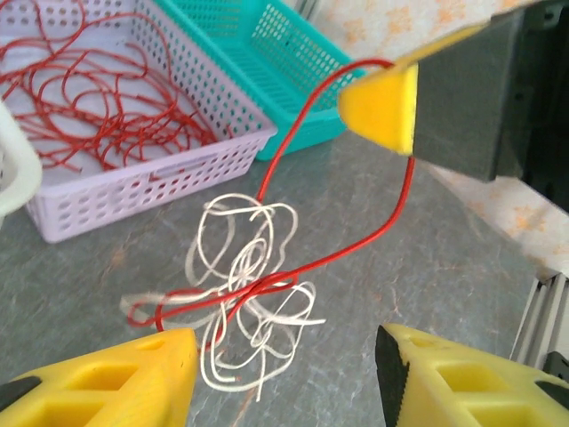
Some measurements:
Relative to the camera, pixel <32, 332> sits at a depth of 10 in.
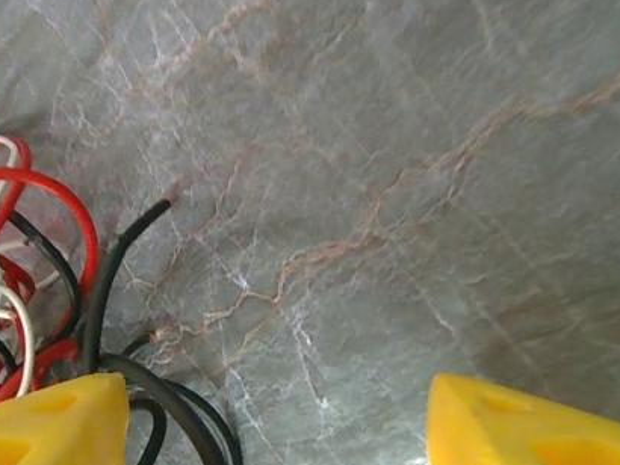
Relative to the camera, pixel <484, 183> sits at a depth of 4 in.
